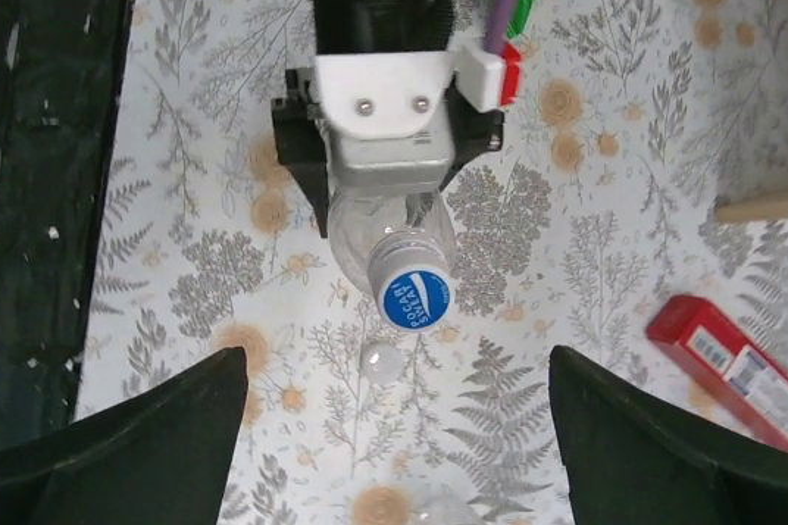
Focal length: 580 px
Operator: Which side of the red box @ x=700, y=338 do I nudge, left or right, so it ends up closer to the middle of the image?
Robot: right
Operator: Of the left or right border of the picture, which does the red box @ x=700, y=338 sit nearer to?
Robot: right
